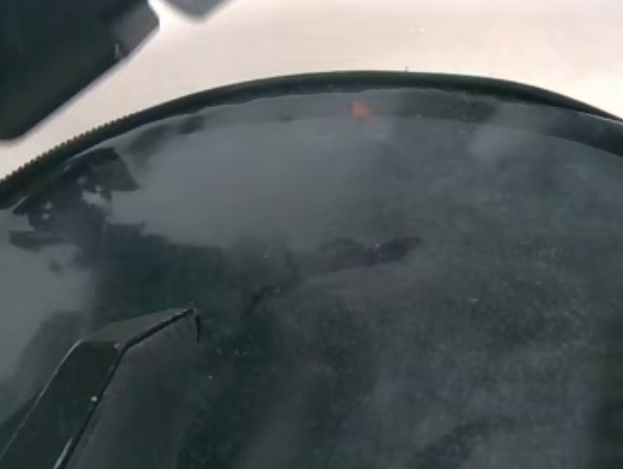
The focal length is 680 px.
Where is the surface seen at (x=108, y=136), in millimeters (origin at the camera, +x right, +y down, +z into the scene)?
(-46, -22, 160)

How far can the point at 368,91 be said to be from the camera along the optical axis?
0.520 ft

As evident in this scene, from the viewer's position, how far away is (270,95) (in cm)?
16.2

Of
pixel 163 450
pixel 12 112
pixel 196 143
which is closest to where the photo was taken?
pixel 163 450

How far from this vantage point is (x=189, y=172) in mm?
148

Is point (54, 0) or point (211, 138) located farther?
point (211, 138)

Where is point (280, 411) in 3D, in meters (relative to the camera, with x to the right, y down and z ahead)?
(-0.005, 0.028, 0.104)

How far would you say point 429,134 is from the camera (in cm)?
14.6

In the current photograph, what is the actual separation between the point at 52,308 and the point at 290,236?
46 millimetres

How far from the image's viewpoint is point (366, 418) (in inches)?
3.98

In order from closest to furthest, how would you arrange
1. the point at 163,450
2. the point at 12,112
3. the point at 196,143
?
1. the point at 163,450
2. the point at 12,112
3. the point at 196,143

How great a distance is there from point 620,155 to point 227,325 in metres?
0.083

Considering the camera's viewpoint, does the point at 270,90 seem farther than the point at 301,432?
Yes

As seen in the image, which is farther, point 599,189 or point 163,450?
point 599,189

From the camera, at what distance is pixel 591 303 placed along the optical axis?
0.109 m

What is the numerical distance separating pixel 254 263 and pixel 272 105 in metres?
0.048

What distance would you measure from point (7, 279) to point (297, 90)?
0.075 metres

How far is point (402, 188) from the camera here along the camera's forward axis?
0.445 ft

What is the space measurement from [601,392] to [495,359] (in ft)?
0.055

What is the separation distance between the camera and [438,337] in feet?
0.359

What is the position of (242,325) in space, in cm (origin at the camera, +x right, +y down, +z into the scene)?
(-1.2, 1.6, 11.8)

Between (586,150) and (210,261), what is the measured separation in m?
0.078

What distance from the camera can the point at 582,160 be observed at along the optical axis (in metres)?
0.132
